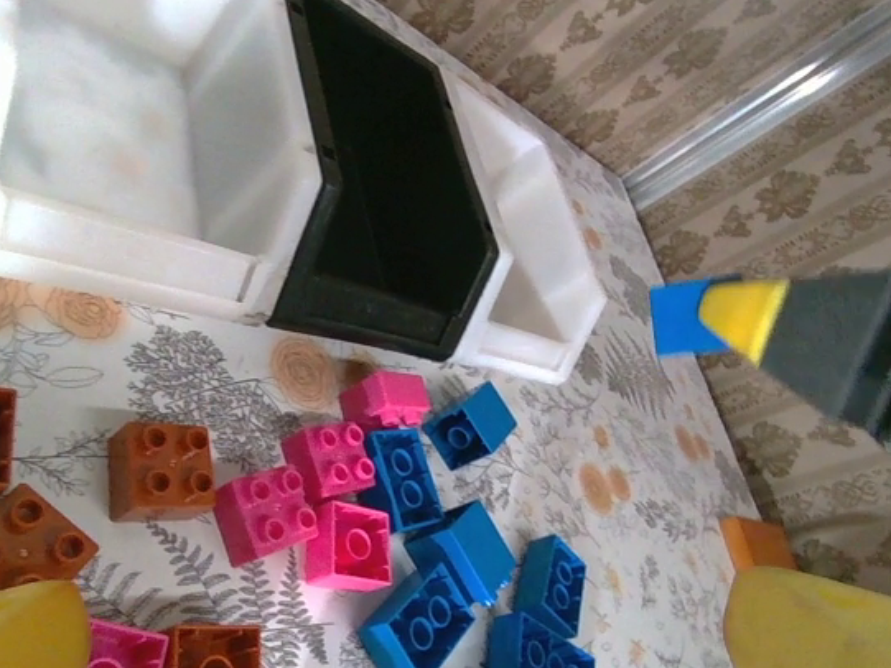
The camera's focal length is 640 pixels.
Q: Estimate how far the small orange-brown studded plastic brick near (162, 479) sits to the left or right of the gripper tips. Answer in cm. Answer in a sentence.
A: I need to move sideways to line up with the small orange-brown studded plastic brick near (162, 479), and the move is 8.3 cm to the left.
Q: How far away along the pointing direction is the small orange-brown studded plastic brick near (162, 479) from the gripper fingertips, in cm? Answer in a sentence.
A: The gripper's remaining advance to be level with the small orange-brown studded plastic brick near (162, 479) is 11.5 cm.
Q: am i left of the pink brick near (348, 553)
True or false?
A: False
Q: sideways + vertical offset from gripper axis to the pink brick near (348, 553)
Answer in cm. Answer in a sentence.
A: The sideways and vertical offset from the gripper's axis to the pink brick near (348, 553) is 2.1 cm to the left and 11.1 cm down.
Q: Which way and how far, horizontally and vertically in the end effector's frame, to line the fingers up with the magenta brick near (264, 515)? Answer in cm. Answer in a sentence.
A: The alignment correction needed for the magenta brick near (264, 515) in the end effector's frame is 5.2 cm to the left and 8.6 cm down.
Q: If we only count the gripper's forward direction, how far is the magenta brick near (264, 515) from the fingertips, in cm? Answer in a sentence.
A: Depth-wise, along the approach, the magenta brick near (264, 515) lies in front of the fingers by 12.9 cm.
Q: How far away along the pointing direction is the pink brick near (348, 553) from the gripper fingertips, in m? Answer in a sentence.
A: Ignoring sideways offset, the pink brick near (348, 553) is ahead of the fingertips along the gripper's pointing direction by 0.136 m.
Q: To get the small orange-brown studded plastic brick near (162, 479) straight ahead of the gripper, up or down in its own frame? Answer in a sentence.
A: For pointing at the small orange-brown studded plastic brick near (162, 479), the required vertical shift in the gripper's own frame is down.
